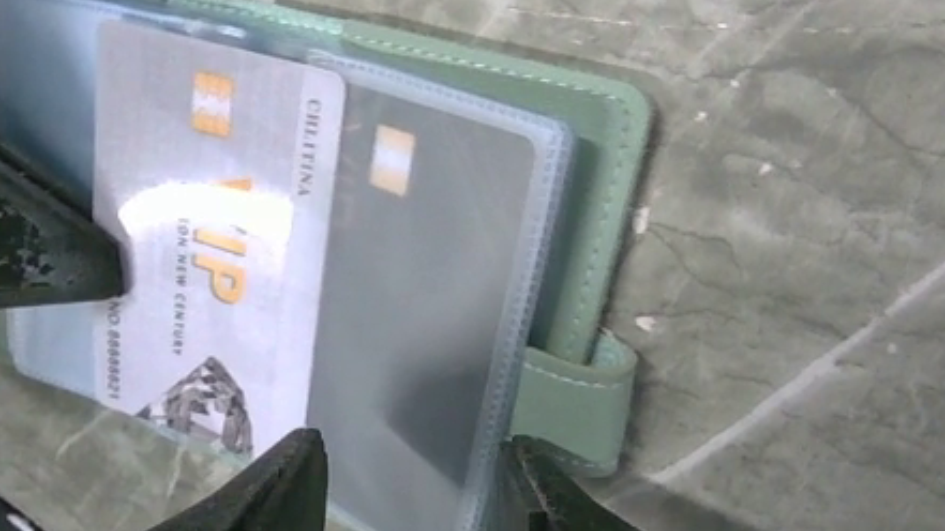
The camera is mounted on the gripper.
Check the distance from my fingertips to the pale VIP card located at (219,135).
1) 137 millimeters
2) 71 millimeters
Answer: 2) 71 millimeters
Under 40 millimeters from my fingertips to the card holder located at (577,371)?
1) Yes
2) No
Answer: 1) Yes
